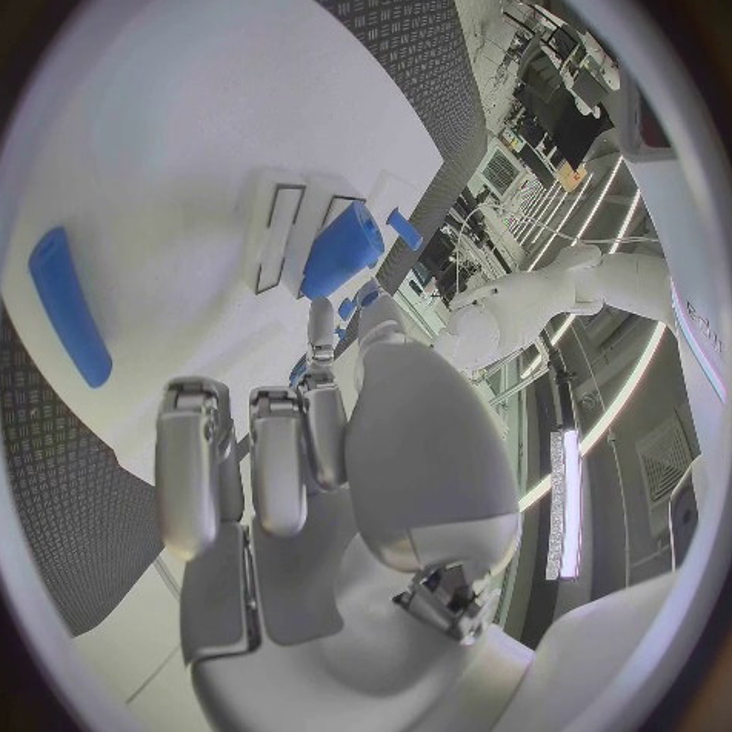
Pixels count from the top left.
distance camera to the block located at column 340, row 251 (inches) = 4.6
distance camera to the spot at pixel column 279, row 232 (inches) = 3.7
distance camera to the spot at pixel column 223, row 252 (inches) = 3.3
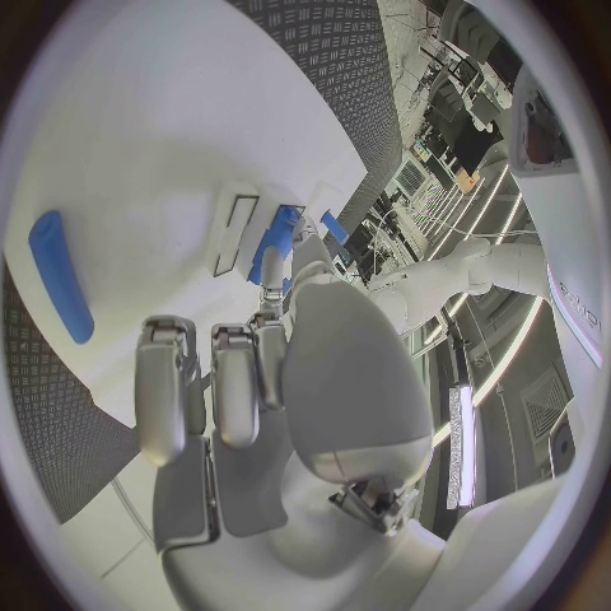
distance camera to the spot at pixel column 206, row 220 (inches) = 3.6
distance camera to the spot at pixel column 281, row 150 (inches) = 3.8
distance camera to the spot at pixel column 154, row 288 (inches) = 3.4
